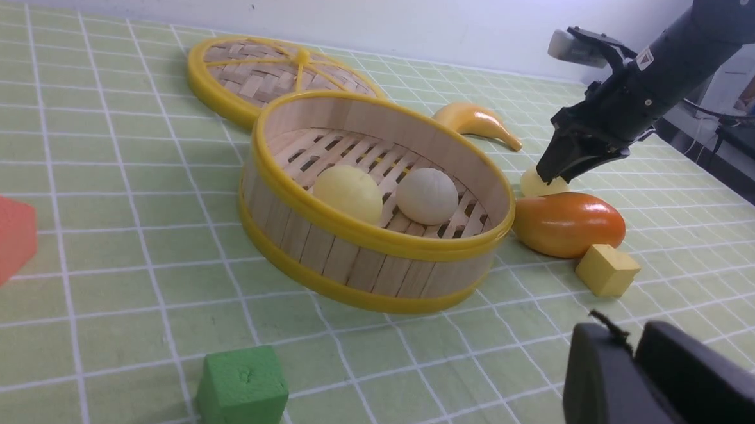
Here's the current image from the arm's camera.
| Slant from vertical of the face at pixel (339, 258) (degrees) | 2 deg |
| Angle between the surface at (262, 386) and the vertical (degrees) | 89 deg |
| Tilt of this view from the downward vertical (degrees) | 57 deg |
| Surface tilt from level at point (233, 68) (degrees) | 15 deg |
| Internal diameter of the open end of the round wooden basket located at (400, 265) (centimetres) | 20.6cm |
